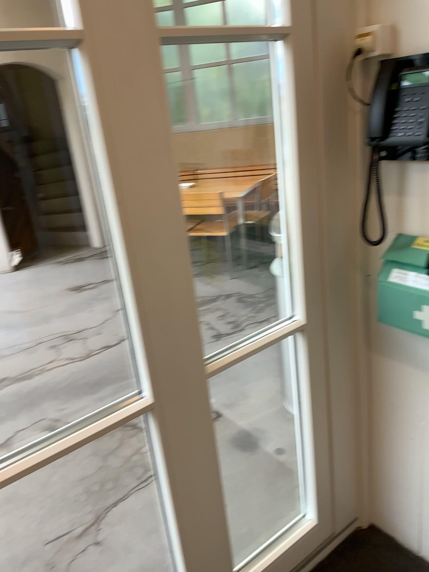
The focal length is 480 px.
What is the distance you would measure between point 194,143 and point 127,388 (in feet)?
5.28

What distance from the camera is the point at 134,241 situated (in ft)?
3.30

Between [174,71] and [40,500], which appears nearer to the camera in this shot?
[174,71]

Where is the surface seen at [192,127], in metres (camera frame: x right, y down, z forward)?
(-0.09, -0.64, 2.00)

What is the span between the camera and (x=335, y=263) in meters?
1.43

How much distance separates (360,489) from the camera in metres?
1.77

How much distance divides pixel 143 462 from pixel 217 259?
105 cm

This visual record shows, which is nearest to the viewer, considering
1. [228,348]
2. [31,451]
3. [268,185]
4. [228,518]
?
[31,451]

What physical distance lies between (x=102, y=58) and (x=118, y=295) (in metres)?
2.27

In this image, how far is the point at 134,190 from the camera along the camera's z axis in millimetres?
976

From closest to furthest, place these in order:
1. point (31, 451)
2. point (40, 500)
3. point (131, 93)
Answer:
point (131, 93), point (31, 451), point (40, 500)

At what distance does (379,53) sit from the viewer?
3.93ft

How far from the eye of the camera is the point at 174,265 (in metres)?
1.07

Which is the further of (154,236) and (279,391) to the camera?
(279,391)

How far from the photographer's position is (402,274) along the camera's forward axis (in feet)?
4.18

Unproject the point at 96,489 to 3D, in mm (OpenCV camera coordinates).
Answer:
(-532, 950, 2154)

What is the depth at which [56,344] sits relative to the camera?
11.7 feet

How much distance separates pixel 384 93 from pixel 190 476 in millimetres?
1107

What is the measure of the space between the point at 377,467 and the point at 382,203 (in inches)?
37.9

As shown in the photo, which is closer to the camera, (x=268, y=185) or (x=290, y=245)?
(x=290, y=245)

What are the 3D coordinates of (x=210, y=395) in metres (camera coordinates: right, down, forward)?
(-0.02, 0.61, 2.51)

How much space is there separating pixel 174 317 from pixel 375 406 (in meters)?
0.89

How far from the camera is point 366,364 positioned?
1595mm
